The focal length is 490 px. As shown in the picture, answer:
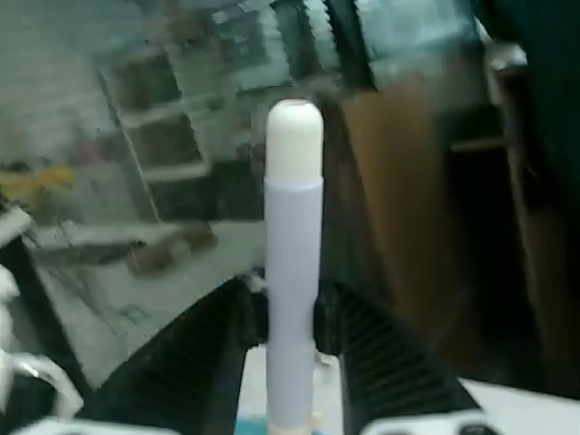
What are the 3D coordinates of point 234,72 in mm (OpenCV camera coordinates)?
(-107, -285, 976)

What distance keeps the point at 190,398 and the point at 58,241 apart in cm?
69.5

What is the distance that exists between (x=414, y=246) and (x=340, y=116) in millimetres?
377

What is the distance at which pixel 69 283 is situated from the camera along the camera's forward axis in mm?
725

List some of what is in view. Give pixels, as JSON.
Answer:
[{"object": "pen", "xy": [292, 276]}]

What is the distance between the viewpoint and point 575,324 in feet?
3.348

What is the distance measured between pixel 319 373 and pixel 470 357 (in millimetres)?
922

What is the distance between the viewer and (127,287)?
78.8cm

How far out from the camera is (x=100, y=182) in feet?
2.507

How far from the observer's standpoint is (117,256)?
0.780 metres

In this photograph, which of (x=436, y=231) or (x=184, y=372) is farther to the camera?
(x=436, y=231)

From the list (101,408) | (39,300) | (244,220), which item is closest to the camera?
(101,408)

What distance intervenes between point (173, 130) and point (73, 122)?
0.569 feet

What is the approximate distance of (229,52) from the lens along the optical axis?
38.15 inches

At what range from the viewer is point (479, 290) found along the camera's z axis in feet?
4.742

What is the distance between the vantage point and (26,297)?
679 mm

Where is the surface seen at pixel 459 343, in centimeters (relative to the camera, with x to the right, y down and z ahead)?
(45.4, 33.6, 131.5)

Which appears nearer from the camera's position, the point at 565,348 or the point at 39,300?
the point at 39,300
